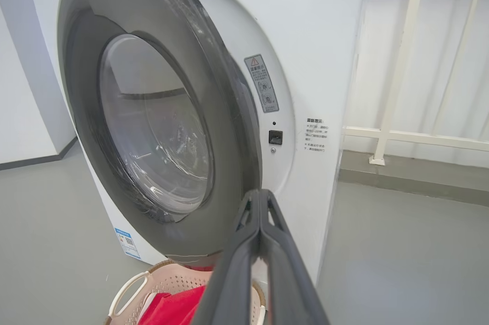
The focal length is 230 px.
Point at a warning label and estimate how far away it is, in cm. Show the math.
Position in the image: (262, 82)
Edges: (252, 56), (273, 111)
Size in pixels = sqrt((273 - 252)**2 + (111 - 56)**2) = 59 px
Real size ~ 8.4 cm
Distance from the camera = focal length * real size / size in pixels = 230 * 8.4 / 59 = 32.7 cm
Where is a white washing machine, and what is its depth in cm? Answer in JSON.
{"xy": [321, 55], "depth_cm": 27.2}
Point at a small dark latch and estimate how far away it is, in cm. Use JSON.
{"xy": [275, 137], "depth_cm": 36.2}
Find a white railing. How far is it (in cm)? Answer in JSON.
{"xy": [395, 78], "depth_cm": 100.9}
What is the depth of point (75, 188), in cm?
123.8
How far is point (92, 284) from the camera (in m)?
0.683
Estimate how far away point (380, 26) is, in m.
1.013
